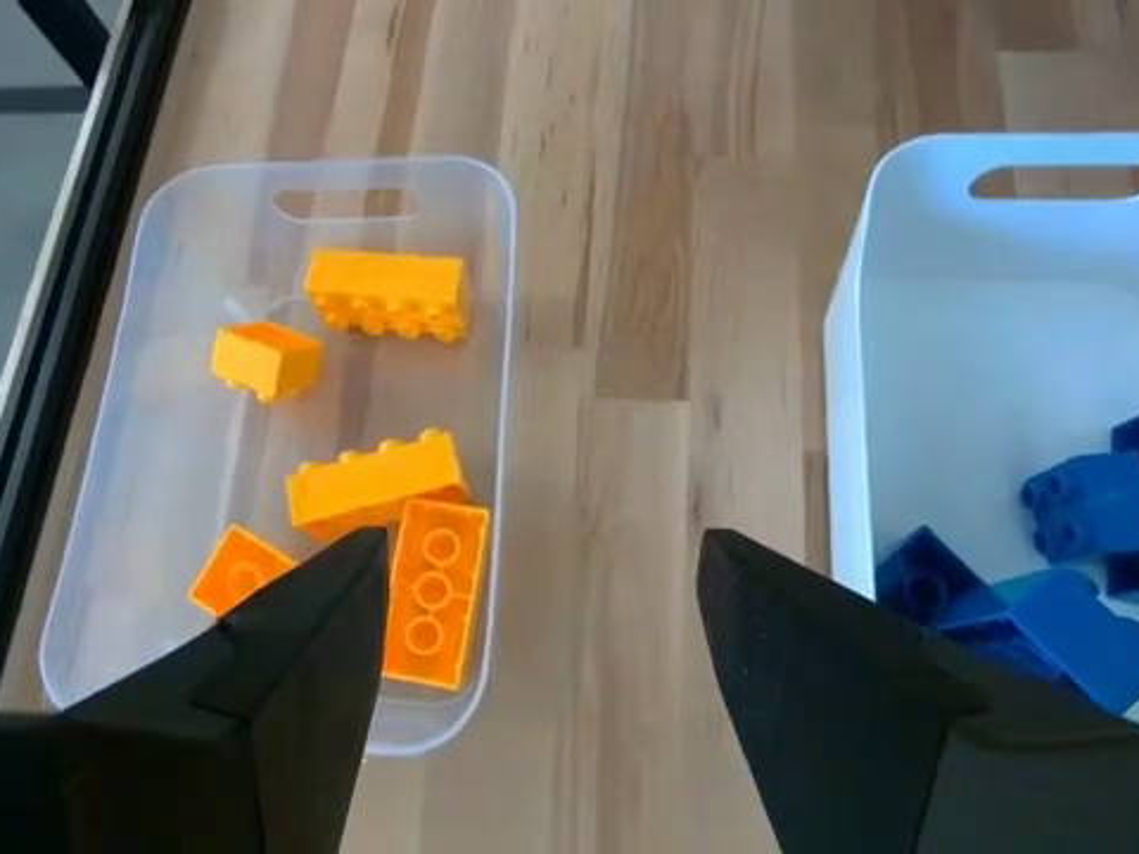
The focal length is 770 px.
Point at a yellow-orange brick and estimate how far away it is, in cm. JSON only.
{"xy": [347, 494], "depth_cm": 28.6}
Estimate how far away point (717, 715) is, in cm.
27.6
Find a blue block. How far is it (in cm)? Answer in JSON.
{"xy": [1033, 620], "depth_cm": 21.5}
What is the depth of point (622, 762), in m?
0.28
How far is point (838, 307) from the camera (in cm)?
29.1
